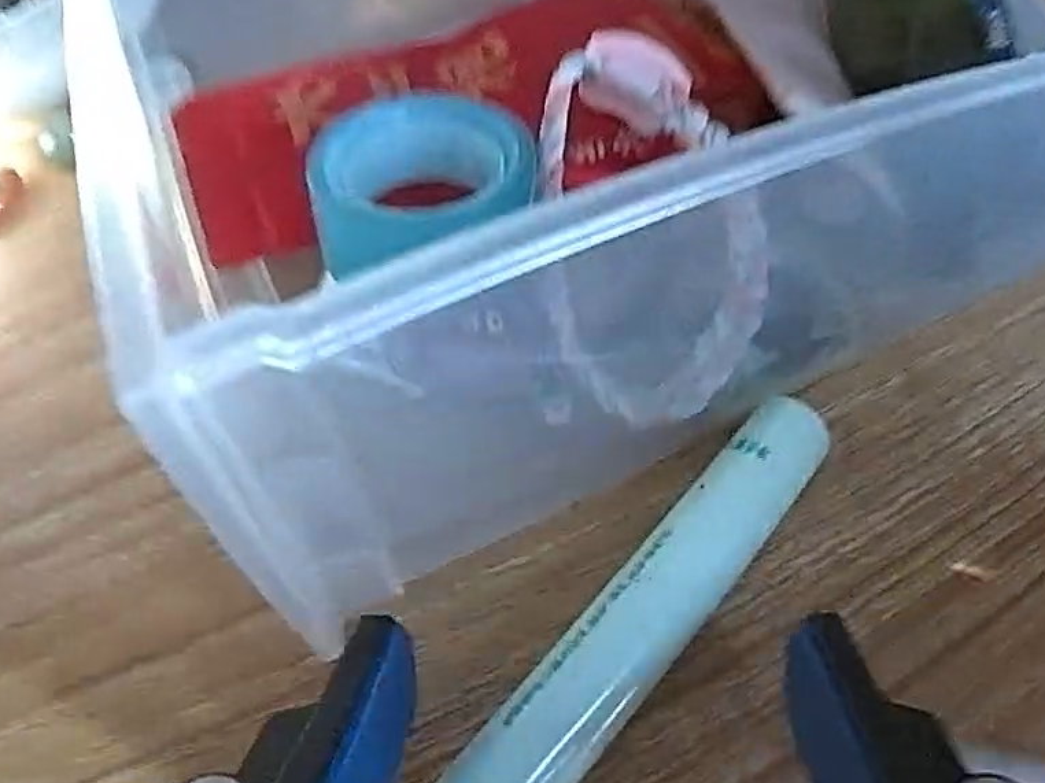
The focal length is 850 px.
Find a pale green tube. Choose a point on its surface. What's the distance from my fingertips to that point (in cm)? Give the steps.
Where the fingertips would meet: at (600, 644), depth ~ 13.1 cm
Pale green tube: at (713, 510), depth ~ 13.7 cm
Ahead = object depth - fingertip depth = 13.7 - 13.1 = 0.6 cm
Right of the fingertips ~ 1.9 cm
Down from the fingertips ~ -2.1 cm
Straight-line distance = sqrt(ahead**2 + right**2 + down**2) = sqrt(0.6**2 + 1.9**2 + (-2.1)**2) = 2.9 cm
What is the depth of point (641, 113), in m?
0.154
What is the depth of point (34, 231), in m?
0.180
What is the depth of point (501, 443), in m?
0.112
